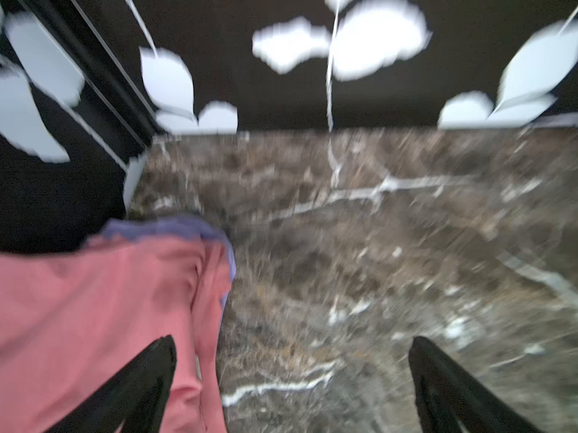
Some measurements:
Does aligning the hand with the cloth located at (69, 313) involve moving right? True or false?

false

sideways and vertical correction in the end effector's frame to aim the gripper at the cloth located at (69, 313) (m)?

left 0.179 m, down 0.074 m

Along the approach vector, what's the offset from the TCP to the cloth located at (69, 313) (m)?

approx. 0.081 m

